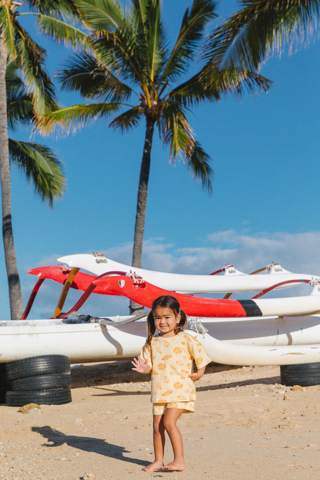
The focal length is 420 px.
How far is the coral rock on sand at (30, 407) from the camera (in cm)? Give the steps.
Edges: (17, 411), (38, 404)
Real span: about 25.6 cm
Span in the image = sqrt((38 - 17)^2 + (411 - 404)^2) = 22 px
Depth = focal length * real span / span in the image = 420 * 25.6 / 22 = 488.7 cm
